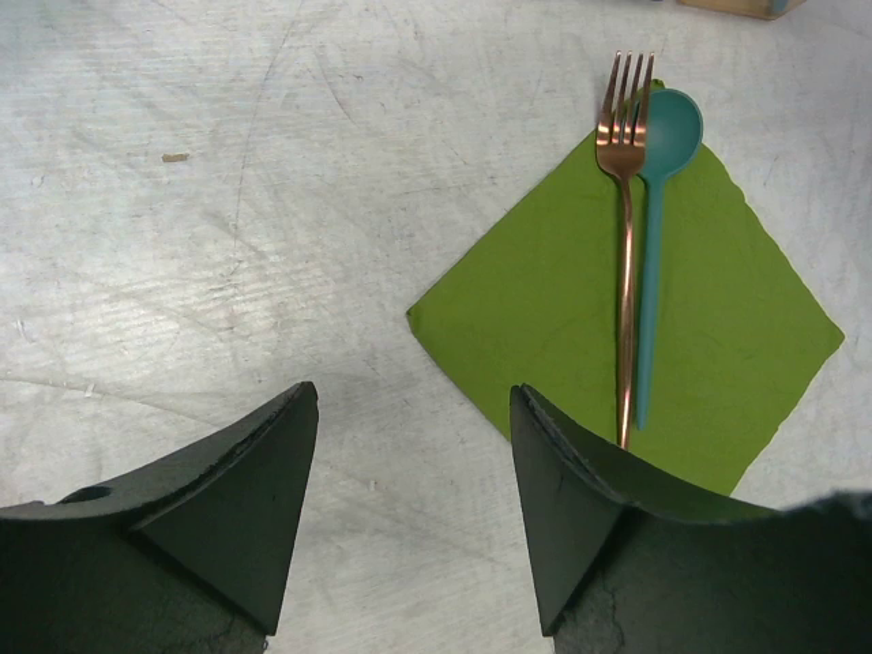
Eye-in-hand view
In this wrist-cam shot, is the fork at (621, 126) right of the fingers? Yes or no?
yes

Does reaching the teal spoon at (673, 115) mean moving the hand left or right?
right

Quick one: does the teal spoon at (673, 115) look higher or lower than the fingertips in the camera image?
higher

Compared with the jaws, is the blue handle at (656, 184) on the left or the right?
right

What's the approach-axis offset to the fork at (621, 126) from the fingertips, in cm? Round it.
18

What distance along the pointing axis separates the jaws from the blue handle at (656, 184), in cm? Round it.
16

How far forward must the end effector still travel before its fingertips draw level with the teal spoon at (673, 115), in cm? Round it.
19

